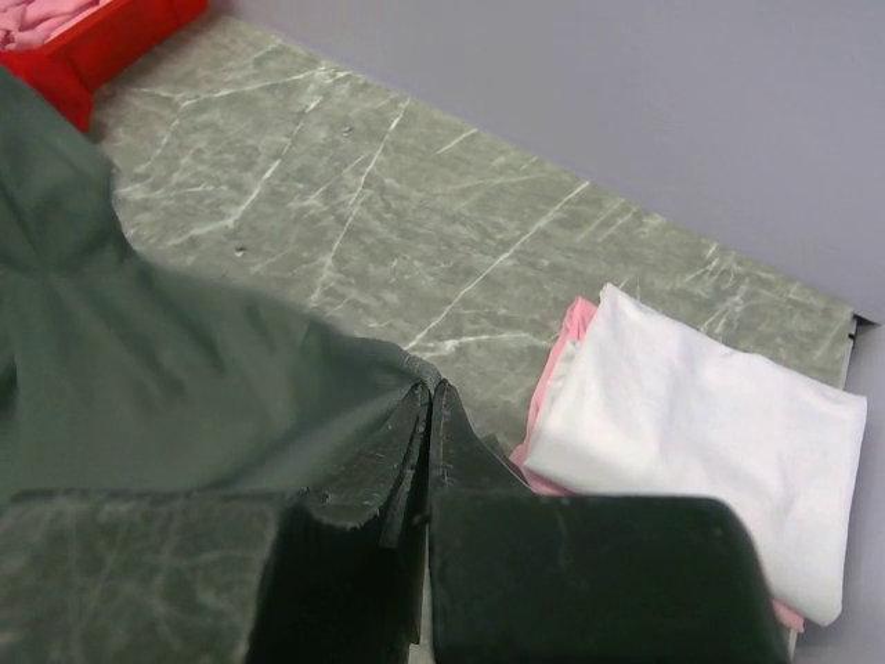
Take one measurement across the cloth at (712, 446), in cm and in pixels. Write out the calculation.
True size ≈ 26.3 cm
Endpoints: (568, 374), (848, 514)
Apparent size = √((848 - 568)² + (514 - 374)²) = 313 px
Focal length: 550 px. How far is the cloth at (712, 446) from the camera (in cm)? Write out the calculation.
Depth = focal length · true size / apparent size = 550 · 26.3 / 313 = 46.2 cm
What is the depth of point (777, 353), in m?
0.56
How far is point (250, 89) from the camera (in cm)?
65.1
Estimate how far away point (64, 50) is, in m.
0.56
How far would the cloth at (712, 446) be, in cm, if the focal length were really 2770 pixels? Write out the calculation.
Depth = focal length · true size / apparent size = 2770 · 26.3 / 313 = 232.8 cm
